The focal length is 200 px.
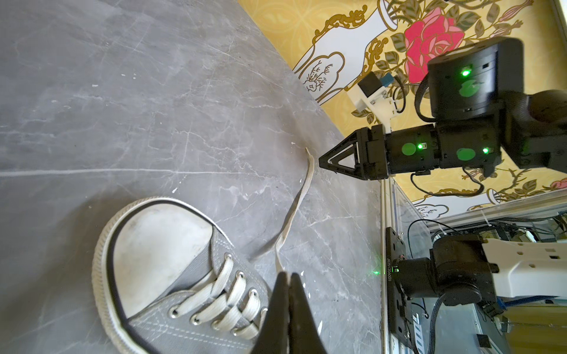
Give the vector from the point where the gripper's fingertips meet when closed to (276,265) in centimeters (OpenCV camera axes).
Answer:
(-1.1, 5.4, 14.0)

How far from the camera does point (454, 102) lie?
206 millimetres

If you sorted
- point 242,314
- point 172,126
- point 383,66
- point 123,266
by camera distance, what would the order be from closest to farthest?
point 123,266 < point 242,314 < point 172,126 < point 383,66

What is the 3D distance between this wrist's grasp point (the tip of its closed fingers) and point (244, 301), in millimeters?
74

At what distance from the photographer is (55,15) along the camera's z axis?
0.183 meters

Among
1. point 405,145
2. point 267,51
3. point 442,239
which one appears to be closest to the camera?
point 405,145

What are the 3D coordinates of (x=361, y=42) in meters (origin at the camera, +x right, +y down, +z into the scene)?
(0.174, -0.277, 0.454)

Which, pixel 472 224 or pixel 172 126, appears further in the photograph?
pixel 472 224

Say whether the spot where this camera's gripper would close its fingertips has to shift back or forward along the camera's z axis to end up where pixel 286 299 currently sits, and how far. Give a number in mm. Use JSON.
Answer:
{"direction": "back", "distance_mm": 20}

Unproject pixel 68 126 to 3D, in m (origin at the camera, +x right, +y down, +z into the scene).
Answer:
(-0.174, -0.034, 0.158)

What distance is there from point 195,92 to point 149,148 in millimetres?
98

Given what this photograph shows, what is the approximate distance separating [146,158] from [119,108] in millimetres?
52

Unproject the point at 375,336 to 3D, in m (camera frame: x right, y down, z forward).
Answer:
(0.140, 0.239, 0.305)

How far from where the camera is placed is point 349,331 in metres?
0.273

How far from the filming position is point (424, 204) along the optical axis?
659mm

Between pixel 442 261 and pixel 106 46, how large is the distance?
53.0cm

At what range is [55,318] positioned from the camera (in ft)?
0.397

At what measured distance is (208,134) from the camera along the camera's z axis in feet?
0.798

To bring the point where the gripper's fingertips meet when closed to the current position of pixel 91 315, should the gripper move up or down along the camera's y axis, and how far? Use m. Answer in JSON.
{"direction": "down", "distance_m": 0.039}

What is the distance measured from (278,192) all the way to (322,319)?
0.161 metres

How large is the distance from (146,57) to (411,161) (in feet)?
1.115

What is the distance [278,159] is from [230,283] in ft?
0.625

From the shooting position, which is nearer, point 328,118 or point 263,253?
point 263,253

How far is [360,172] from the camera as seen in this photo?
272 millimetres

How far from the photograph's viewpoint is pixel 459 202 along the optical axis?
2.008 feet

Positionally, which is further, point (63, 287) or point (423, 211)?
point (423, 211)

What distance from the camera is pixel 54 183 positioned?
0.142 m
